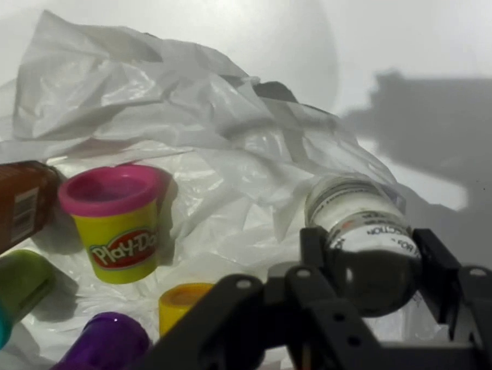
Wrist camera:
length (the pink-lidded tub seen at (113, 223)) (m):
0.064
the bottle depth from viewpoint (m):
0.152
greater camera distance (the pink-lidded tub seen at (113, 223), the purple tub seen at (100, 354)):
purple tub
